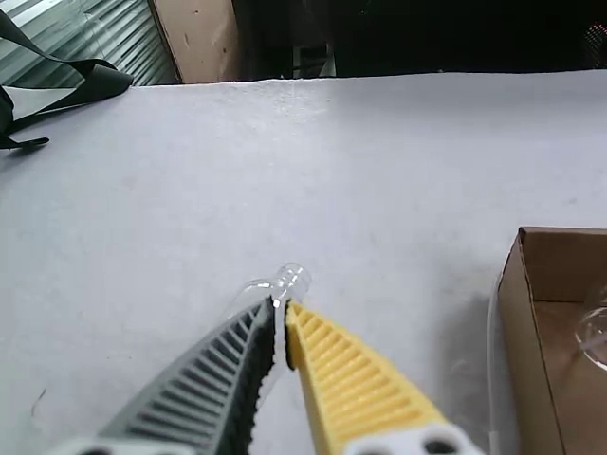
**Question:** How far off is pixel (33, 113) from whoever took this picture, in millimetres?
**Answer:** Approximately 511 mm.

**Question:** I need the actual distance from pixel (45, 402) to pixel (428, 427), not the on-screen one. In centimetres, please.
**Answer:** My estimate is 25.2 cm.

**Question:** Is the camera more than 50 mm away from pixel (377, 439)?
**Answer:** Yep.

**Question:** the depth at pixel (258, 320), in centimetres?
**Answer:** Roughly 12.2 cm.

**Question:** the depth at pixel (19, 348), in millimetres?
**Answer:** Its depth is about 280 mm.

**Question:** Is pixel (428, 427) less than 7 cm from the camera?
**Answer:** Nope.

